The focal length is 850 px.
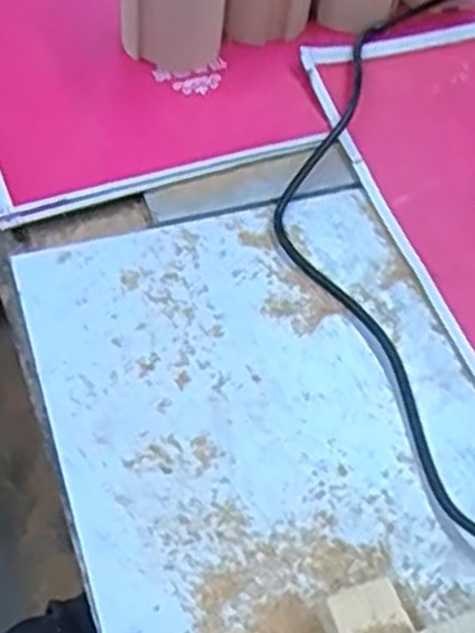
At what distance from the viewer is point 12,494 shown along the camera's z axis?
1.209 meters

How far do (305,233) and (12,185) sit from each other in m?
0.202

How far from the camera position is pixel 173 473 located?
1.562 feet

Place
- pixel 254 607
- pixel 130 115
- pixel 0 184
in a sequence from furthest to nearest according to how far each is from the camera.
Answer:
pixel 130 115 > pixel 0 184 > pixel 254 607

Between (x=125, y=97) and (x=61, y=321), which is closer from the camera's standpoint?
(x=61, y=321)

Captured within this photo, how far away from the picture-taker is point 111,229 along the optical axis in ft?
1.919

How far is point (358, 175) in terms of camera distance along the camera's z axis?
2.026 ft

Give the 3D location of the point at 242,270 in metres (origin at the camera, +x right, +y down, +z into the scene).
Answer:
(0.003, -0.030, 0.564)

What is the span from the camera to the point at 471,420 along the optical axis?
0.516m

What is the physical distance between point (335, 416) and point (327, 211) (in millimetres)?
162

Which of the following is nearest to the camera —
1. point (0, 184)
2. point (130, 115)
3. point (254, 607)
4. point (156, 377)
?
point (254, 607)

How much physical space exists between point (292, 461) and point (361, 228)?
18.9 centimetres

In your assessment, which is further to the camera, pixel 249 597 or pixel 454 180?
pixel 454 180

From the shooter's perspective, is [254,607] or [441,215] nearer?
[254,607]

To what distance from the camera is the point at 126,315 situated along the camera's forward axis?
53.6 cm

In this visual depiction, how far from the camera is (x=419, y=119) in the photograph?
25.70 inches

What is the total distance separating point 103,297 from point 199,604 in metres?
0.206

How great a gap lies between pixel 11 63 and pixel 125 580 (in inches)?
16.05

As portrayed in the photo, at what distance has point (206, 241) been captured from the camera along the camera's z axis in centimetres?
57.5

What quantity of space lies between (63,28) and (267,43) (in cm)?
16.4

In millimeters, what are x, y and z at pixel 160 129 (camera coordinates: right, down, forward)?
(-57, -138, 636)

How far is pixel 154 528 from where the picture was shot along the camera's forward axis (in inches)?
17.97

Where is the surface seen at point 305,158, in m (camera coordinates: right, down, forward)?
(0.048, -0.114, 0.622)
